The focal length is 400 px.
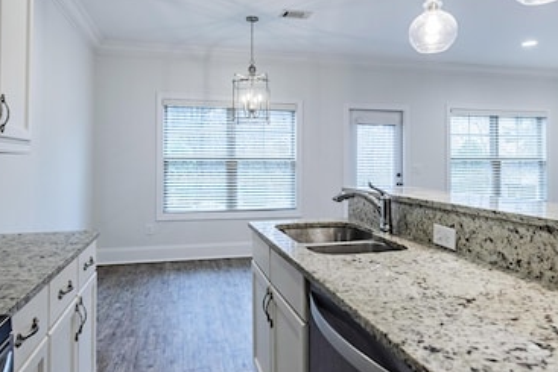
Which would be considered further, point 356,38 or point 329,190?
point 329,190

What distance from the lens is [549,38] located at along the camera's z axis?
15.4ft

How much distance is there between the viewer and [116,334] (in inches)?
119

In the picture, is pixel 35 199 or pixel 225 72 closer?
pixel 35 199

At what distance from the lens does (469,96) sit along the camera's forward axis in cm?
602

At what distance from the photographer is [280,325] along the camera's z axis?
180 centimetres

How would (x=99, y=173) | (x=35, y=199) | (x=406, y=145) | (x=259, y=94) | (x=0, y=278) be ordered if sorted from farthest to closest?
(x=406, y=145)
(x=99, y=173)
(x=259, y=94)
(x=35, y=199)
(x=0, y=278)

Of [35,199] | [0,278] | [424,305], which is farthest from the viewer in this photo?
[35,199]

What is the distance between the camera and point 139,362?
2646mm

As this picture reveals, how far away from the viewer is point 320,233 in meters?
2.34

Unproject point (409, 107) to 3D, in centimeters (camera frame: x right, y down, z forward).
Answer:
(190, -117, 579)

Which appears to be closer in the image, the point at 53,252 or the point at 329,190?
the point at 53,252

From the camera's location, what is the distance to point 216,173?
5.20 meters

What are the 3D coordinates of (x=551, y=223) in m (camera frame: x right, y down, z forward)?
(0.83, 0.11, 1.24)

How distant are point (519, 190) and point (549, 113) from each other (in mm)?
1318

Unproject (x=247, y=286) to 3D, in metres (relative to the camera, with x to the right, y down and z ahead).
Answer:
(-0.33, 1.01, 4.15)

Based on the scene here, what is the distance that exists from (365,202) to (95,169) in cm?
360

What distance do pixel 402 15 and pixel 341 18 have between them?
60cm

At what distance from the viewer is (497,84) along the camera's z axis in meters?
6.13

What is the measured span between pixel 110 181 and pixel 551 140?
6.60m

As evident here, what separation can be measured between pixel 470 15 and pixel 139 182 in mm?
4142

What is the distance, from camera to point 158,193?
497cm

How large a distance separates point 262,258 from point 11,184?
1715 millimetres
